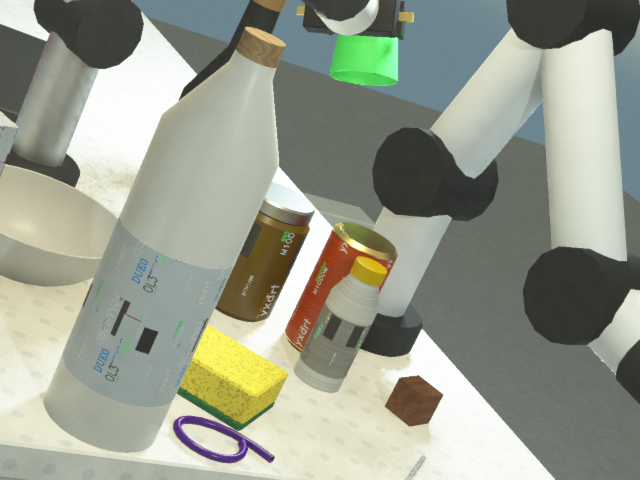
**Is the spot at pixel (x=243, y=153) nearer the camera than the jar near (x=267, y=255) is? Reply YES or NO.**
YES

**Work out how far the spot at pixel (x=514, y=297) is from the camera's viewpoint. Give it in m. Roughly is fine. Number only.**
4.5

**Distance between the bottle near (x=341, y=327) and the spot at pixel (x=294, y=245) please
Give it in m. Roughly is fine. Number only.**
0.1

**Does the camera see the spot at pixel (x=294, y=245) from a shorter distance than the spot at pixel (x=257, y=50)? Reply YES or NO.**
NO

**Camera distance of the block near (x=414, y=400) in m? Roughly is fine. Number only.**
1.2

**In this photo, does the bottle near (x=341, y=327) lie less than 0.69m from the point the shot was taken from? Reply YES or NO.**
NO

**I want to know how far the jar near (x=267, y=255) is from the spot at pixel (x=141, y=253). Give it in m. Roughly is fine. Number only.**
0.3

